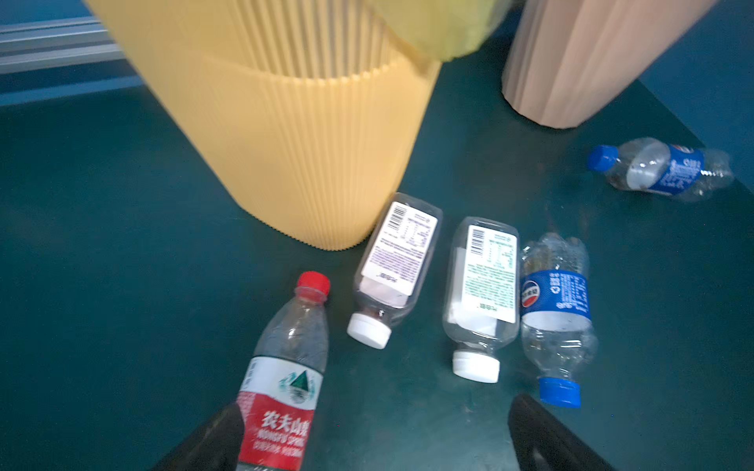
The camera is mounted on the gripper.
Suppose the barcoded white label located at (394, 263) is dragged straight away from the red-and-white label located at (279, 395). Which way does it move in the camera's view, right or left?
right
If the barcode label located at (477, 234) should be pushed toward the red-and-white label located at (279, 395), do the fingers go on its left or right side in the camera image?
right
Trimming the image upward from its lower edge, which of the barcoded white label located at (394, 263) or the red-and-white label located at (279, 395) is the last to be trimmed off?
the barcoded white label
